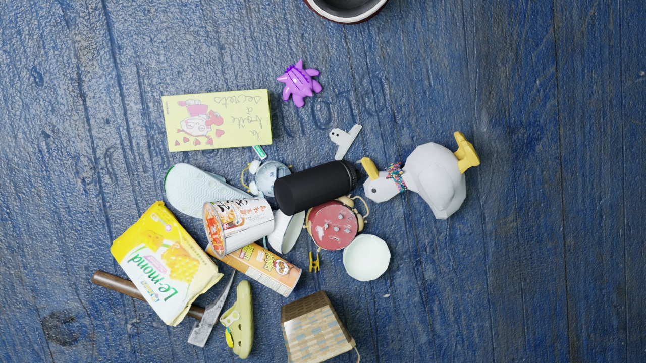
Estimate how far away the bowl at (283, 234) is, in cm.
107.3
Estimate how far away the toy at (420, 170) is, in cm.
109.6
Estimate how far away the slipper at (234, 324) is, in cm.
110.1
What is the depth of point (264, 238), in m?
1.07
